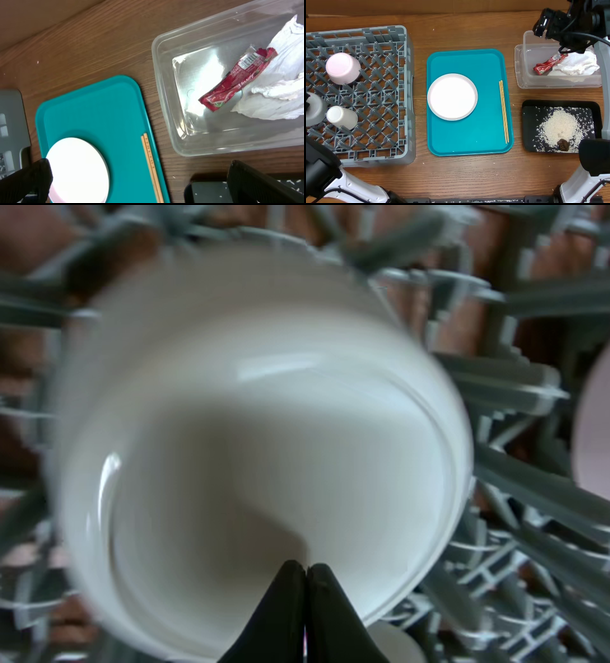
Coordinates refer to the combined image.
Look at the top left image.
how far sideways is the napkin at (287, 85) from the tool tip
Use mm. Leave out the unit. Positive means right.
227

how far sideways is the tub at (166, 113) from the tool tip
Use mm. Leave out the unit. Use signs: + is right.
40

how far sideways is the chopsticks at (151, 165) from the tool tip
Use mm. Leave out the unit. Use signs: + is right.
24

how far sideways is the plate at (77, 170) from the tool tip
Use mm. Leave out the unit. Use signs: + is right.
-151

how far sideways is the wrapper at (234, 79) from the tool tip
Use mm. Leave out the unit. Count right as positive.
161

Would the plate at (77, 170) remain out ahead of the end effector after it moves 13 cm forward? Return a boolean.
True

